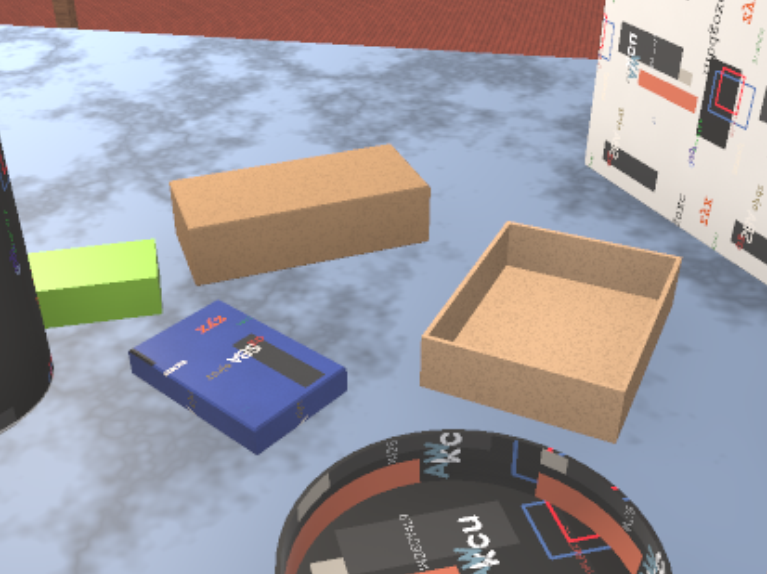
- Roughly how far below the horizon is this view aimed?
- Around 33 degrees.
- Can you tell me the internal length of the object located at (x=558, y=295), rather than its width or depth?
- Around 9.1 centimetres.
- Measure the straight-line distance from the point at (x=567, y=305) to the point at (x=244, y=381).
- Around 14.3 centimetres.
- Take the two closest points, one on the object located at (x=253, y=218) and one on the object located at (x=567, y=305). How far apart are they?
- Around 3.8 centimetres.
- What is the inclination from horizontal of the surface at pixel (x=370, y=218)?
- Around 90 degrees.
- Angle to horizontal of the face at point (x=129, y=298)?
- Around 90 degrees.
